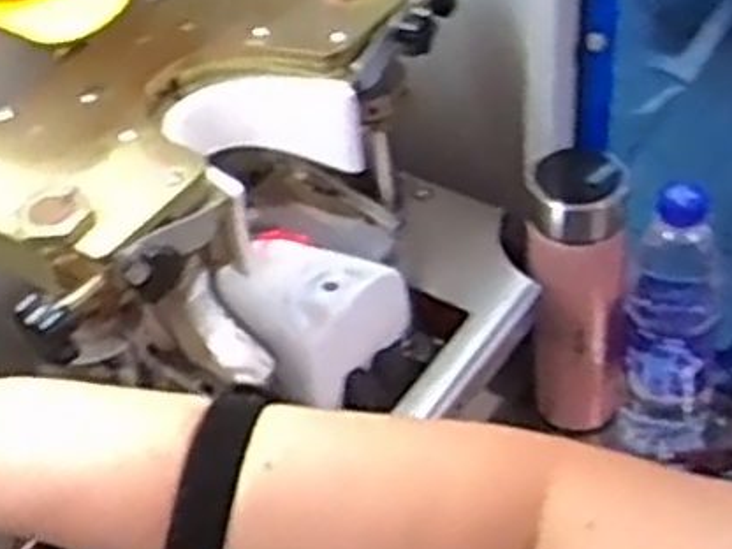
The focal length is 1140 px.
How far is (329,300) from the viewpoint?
26.29 inches

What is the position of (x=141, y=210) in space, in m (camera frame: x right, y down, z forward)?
(-0.107, -0.031, 0.540)

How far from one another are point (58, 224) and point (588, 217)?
354 mm

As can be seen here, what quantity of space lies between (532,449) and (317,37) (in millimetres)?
327

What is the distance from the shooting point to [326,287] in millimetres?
675

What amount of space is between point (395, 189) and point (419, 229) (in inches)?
1.38

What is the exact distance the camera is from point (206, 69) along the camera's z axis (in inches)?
25.65

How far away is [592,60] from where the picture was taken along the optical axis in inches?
29.04

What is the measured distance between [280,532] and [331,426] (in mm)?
45

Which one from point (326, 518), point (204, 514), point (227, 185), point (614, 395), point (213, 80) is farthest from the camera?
point (614, 395)

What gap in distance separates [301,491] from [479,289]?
422 millimetres

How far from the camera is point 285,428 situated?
41.8cm

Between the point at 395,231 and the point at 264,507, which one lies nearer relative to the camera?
the point at 264,507

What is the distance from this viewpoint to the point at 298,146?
0.661 m

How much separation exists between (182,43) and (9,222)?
17.3 cm

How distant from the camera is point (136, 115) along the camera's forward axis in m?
0.604

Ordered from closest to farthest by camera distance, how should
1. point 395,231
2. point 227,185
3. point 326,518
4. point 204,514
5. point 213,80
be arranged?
1. point 326,518
2. point 204,514
3. point 227,185
4. point 213,80
5. point 395,231

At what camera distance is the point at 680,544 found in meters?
0.347

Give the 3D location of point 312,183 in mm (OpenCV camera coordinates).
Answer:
(-36, -61, 763)

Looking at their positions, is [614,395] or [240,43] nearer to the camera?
[240,43]

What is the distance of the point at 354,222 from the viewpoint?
754 millimetres

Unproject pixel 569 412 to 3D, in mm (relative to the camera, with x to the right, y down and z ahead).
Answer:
(150, 102, 856)

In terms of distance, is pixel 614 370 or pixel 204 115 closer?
pixel 204 115
